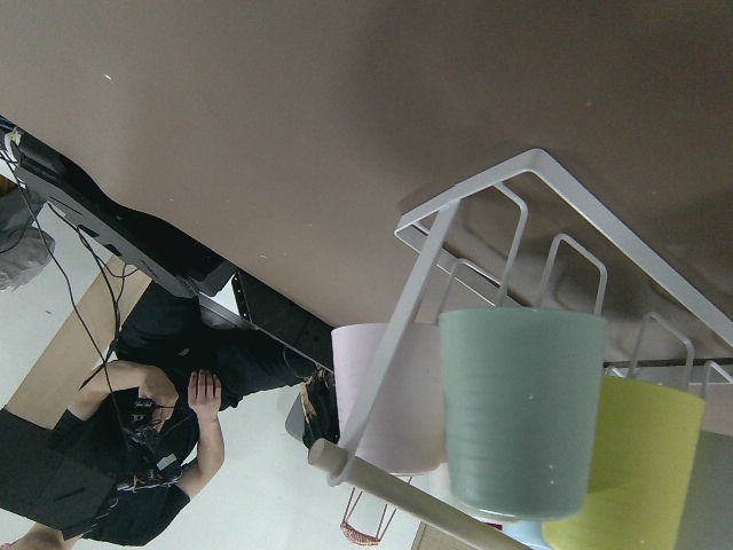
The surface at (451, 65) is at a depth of 242 mm.
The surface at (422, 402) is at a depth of 294 mm.
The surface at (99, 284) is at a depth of 1089 mm.
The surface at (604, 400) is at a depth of 247 mm.
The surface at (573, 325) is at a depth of 214 mm.
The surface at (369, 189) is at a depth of 362 mm.
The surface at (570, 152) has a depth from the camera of 256 mm.
